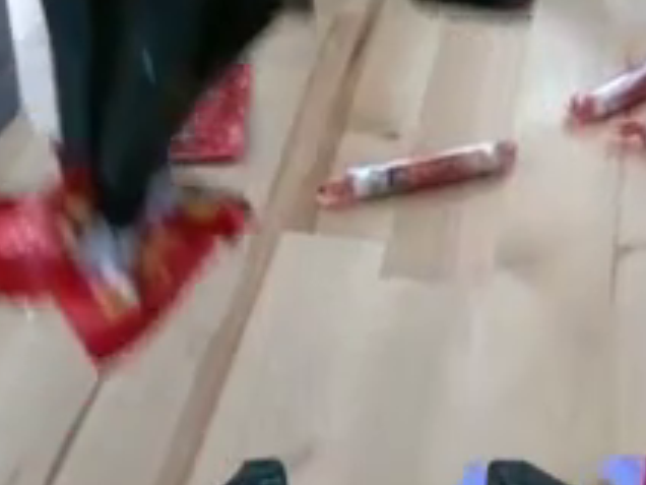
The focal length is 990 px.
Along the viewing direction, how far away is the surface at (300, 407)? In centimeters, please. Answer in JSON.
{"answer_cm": 33.5}

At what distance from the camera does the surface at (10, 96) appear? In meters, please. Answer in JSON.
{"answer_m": 0.474}

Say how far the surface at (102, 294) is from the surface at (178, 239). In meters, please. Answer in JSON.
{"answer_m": 0.027}

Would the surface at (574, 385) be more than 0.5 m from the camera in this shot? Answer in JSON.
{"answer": false}

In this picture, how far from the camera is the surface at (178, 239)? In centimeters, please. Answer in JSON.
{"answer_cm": 24.4}

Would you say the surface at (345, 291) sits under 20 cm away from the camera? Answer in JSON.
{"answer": false}

